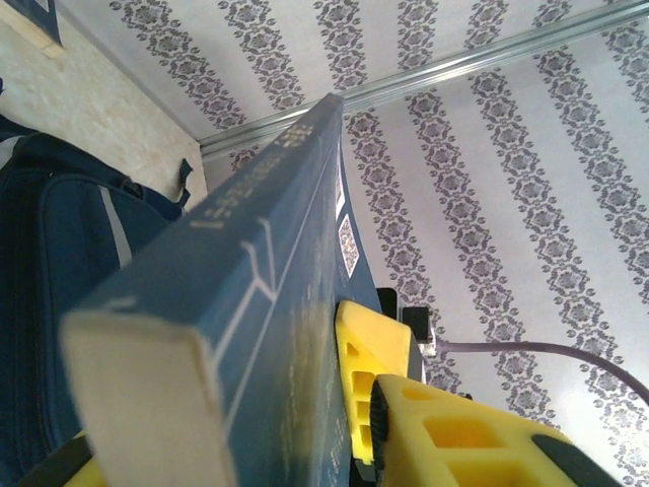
what depth is the bag seen at (52, 264) at
Answer in cm.
=> 25.6
what depth is point (268, 108) at
Answer in cm.
=> 83.3
what depth is point (50, 251) at
Answer in cm.
=> 26.0
what depth is point (609, 346) at
Answer in cm.
=> 67.6
what depth is point (379, 335) at
Answer in cm.
=> 16.3
what depth is point (476, 329) at
Answer in cm.
=> 72.4
